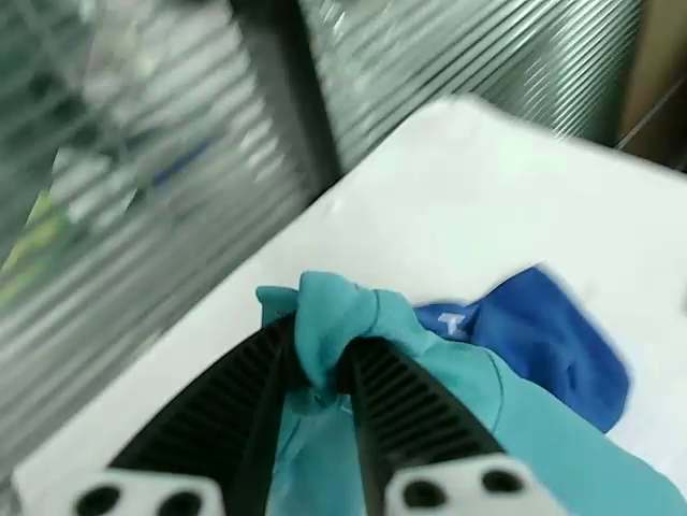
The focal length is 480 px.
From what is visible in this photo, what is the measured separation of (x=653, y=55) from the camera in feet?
3.926

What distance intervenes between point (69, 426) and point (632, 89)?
1.378 metres

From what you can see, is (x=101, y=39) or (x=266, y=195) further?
(x=266, y=195)

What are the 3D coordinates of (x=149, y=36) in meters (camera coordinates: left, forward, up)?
(0.171, 0.433, 0.197)

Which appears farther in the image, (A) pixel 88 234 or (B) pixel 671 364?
(A) pixel 88 234

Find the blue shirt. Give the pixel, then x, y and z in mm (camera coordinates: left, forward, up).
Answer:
[558,344], at (-176, 396, -71)

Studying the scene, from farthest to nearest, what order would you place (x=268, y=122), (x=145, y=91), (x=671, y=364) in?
(x=268, y=122) > (x=145, y=91) > (x=671, y=364)

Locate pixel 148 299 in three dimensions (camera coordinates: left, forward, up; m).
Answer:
(0.223, 0.559, -0.048)

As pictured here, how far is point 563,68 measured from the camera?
3.225 ft

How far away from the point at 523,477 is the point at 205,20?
48.5 cm

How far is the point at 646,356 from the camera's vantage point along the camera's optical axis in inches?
14.93

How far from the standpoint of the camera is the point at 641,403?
35.9cm

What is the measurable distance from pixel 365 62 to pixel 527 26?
0.390m

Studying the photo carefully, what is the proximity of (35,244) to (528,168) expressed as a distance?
50.2 centimetres

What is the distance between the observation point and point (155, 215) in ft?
1.694

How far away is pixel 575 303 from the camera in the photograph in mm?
420

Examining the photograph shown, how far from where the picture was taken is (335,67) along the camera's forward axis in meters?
0.601

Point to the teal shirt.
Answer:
[451, 377]

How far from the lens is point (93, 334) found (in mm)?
532
